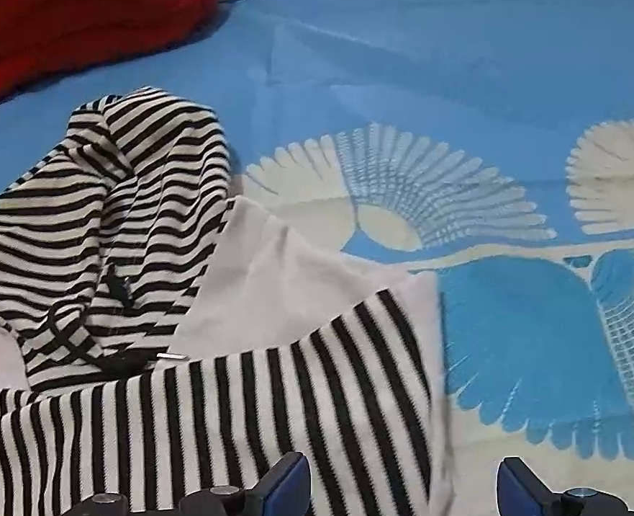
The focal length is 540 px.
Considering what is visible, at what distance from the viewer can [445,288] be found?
1.081 feet

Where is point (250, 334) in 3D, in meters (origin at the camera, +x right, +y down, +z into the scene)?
(-0.040, 0.044, 0.317)

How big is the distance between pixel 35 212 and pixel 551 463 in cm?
41.4

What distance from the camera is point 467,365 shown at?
0.953 ft

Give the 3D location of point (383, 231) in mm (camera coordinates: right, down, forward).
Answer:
(45, -18, 373)

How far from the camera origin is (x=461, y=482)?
23.7 cm

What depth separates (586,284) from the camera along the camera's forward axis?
1.031 ft

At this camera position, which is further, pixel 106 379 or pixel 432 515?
pixel 106 379

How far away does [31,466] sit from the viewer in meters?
0.28

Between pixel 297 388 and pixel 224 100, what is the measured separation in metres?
0.36

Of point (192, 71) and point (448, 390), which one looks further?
point (192, 71)

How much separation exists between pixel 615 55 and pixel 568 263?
1.163 feet

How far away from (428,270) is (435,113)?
0.622 feet

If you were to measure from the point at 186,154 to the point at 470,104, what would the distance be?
0.25 m

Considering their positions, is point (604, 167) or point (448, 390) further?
point (604, 167)

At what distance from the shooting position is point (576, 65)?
1.664 ft

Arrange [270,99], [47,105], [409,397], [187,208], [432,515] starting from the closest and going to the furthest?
[432,515] < [409,397] < [187,208] < [270,99] < [47,105]

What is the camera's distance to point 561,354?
28.3cm

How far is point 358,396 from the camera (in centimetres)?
27.3

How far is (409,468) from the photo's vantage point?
0.24m

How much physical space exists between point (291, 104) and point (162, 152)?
0.458 ft

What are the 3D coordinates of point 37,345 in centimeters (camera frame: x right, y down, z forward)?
(-19.6, 5.2, 33.6)

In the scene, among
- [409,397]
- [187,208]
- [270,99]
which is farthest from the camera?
[270,99]
